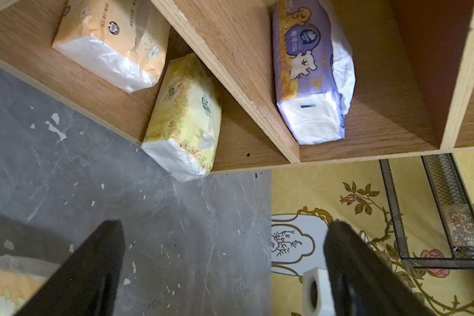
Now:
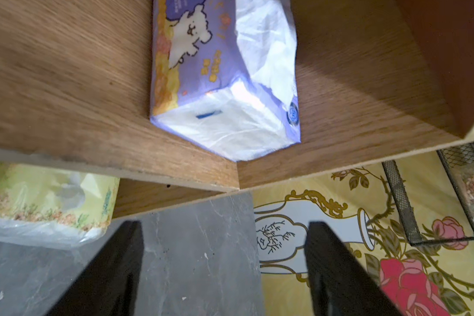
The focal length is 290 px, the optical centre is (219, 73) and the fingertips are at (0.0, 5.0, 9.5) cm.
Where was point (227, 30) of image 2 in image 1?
[325, 66]
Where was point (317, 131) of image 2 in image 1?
[355, 135]
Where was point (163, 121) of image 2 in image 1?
[283, 105]
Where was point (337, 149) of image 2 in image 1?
[365, 146]
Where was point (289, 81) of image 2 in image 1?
[349, 99]
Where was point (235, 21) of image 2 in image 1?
[332, 63]
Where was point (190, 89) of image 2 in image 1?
[305, 91]
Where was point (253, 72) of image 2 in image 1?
[339, 88]
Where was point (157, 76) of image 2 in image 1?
[282, 82]
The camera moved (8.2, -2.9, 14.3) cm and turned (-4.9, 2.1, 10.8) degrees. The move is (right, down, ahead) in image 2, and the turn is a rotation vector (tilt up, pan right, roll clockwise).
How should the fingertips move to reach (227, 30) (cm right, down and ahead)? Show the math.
In image 1: (325, 66)
Lens distortion: small
Without the rotation = (325, 66) rotated by (4.9, -2.1, -10.8) degrees = (309, 23)
Disparity in x = 309 - 227 = 82 px
Pixels from centre = 309 - 219 = 90 px
Depth = (focal length * move right - pixels from centre * move ahead) / disparity = (290 * 8.2 - 90 * 14.3) / 82 = (2378 - 1287) / 82 = 1091 / 82 = 13.3 cm
Right of the camera = (x - centre x) * depth / focal length = (227 - 219) * 13.3 / 290 = 0.4 cm
Down from the camera = (y - centre y) * depth / focal length = (30 - 73) * 13.3 / 290 = -2.0 cm
Offset = (right, down, depth) - fingertips = (0.4, -2.0, 13.3) - (0.0, 5.0, 9.5) = (0.4, -7.0, 3.8) cm
Would closing now pinch that exact spot? no
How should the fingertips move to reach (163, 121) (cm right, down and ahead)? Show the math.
In image 1: (283, 105)
Lens distortion: small
Without the rotation = (283, 105) rotated by (4.9, -2.1, -10.8) degrees = (274, 69)
Disparity in x = 274 - 163 = 111 px
Pixels from centre = 274 - 219 = 55 px
Depth = (focal length * move right - pixels from centre * move ahead) / disparity = (290 * 8.2 - 55 * 14.3) / 111 = (2378 - 786.5) / 111 = 1591.5 / 111 = 14.3 cm
Right of the camera ~ -2.7 cm
Down from the camera ~ 2.2 cm
Offset = (right, down, depth) - fingertips = (-2.7, 2.2, 14.3) - (0.0, 5.0, 9.5) = (-2.7, -2.8, 4.8) cm
Would closing now pinch that exact spot? no
